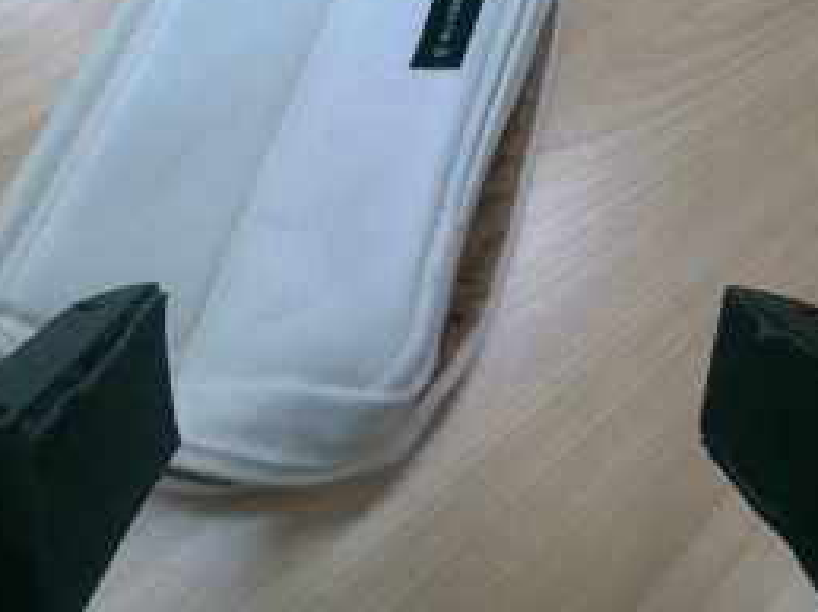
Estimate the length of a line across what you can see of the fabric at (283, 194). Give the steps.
Physical span ≈ 12.0 cm
Edges: (43, 140), (463, 235)
Apparent span = √((463 - 43)² + (235 - 140)²) = 431 px
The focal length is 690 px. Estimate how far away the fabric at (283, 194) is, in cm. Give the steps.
Distance from the camera = focal length · physical span / apparent span = 690 · 12.0 / 431 = 19.2 cm
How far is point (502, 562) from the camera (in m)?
0.16
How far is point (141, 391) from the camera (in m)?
0.09
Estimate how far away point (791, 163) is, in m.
0.21
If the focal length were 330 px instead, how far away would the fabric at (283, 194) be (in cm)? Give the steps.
Distance from the camera = focal length · physical span / apparent span = 330 · 12.0 / 431 = 9.2 cm
